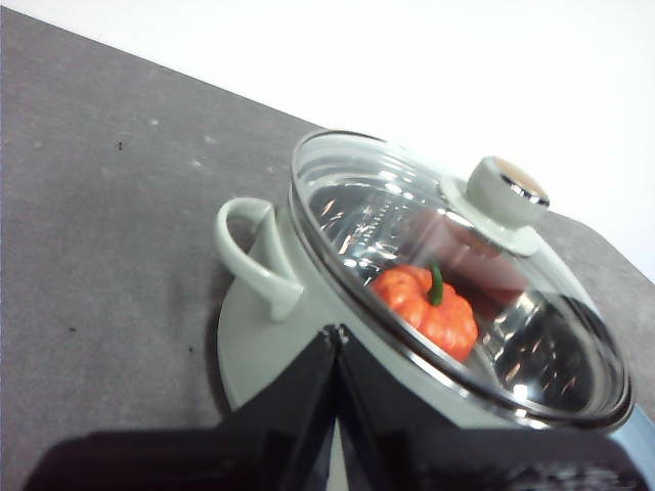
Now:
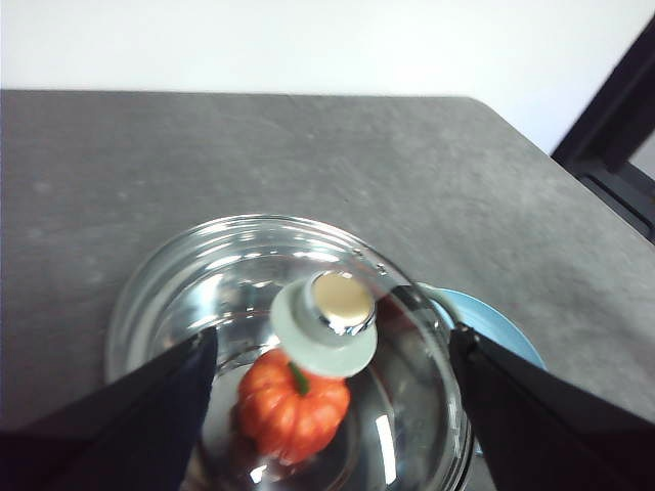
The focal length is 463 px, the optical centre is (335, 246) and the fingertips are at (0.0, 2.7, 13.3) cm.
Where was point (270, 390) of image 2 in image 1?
[404, 286]
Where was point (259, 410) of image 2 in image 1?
[392, 298]
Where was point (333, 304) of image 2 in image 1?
[511, 174]
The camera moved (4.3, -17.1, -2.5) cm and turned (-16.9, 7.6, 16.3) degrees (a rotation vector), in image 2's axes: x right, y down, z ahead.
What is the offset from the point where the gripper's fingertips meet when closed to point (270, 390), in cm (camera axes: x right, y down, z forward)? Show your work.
In image 1: (404, 286)
Lens distortion: small
Corrected for the turn = (404, 286) rotated by (16.9, -7.6, -16.3) degrees = (332, 137)
Disparity in y = 137 - 390 = -253 px
Pixels from centre = 137 - 246 = -109 px
Depth = (focal length * move down - pixels from centre * move ahead) / disparity = (463 * (-17.1) - (-109) * (-2.5)) / (-253) = (-7917.3 - 272.5) / (-253) = -8189.8 / (-253) = 32.4 cm
Right of the camera = (x - centre x) * depth / focal length = (270 - 335) * 32.4 / 463 = -4.5 cm
Down from the camera = (y - centre y) * depth / focal length = (390 - 246) * 32.4 / 463 = 10.1 cm
From the fingertips = (right, down, depth) - fingertips = (-4.5, 10.1, 32.4) - (0.0, 2.7, 13.3) = (-4.5, 7.4, 19.1) cm
Would the fingertips close on that exact spot? no
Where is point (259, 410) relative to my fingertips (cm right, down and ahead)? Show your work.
In image 1: (392, 298)
Lens distortion: small
Corrected for the turn = (392, 298) rotated by (16.9, -7.6, -16.3) degrees = (324, 152)
Disparity in y = 152 - 410 = -258 px
Pixels from centre = 152 - 246 = -94 px
Depth = (focal length * move down - pixels from centre * move ahead) / disparity = (463 * (-17.1) - (-94) * (-2.5)) / (-258) = (-7917.3 - 235) / (-258) = -8152.3 / (-258) = 31.6 cm
Right of the camera = (x - centre x) * depth / focal length = (259 - 335) * 31.6 / 463 = -5.2 cm
Down from the camera = (y - centre y) * depth / focal length = (410 - 246) * 31.6 / 463 = 11.2 cm
From the fingertips = (right, down, depth) - fingertips = (-5.2, 11.2, 31.6) - (0.0, 2.7, 13.3) = (-5.2, 8.5, 18.3) cm
Would the fingertips close on that exact spot? no
